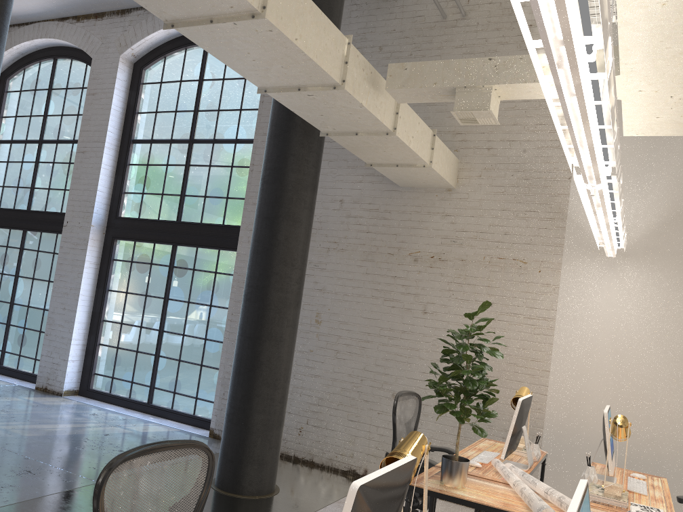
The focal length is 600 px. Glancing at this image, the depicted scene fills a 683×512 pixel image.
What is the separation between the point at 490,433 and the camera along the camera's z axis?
554 cm

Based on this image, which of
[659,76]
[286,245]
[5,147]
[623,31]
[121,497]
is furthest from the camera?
[5,147]

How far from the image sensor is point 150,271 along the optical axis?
8044 mm

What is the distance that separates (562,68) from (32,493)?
181 inches

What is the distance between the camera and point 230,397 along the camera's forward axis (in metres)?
5.20

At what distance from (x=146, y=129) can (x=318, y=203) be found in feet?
10.7

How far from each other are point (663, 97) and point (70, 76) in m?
8.61

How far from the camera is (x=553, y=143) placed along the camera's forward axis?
18.6 feet

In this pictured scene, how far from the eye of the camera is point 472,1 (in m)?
6.23

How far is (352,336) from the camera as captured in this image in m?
6.29

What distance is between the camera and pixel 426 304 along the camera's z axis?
5983 mm

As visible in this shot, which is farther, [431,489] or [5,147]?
[5,147]

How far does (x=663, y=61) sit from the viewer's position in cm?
301

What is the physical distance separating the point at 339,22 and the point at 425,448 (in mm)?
4389

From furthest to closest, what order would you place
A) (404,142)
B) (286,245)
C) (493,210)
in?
(493,210) → (286,245) → (404,142)

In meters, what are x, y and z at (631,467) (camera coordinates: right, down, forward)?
(2.43, 1.78, 5.01)

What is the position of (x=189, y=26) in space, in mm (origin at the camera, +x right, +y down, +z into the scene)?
(-778, -1172, 3090)

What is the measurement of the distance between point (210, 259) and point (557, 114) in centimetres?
442

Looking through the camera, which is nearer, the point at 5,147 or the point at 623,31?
the point at 623,31

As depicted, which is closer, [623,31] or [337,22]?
[623,31]

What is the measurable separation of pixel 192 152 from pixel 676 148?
5654mm

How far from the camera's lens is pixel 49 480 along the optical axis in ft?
15.6

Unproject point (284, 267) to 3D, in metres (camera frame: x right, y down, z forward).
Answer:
(-0.49, 0.10, 5.19)
